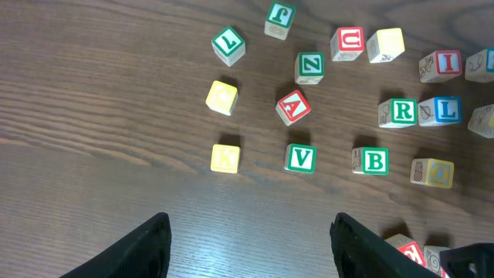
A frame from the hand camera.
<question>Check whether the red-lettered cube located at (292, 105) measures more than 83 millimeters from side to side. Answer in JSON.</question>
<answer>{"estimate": false}</answer>
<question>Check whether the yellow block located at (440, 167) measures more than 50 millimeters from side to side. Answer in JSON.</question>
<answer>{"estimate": false}</answer>
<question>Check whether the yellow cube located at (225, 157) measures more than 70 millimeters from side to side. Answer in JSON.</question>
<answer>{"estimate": false}</answer>
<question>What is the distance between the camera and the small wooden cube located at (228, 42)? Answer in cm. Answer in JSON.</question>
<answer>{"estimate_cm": 29.8}</answer>
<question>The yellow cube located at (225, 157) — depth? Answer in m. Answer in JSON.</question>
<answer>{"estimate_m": 0.285}</answer>
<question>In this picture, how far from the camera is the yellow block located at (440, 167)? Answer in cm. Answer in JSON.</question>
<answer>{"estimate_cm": 28.1}</answer>
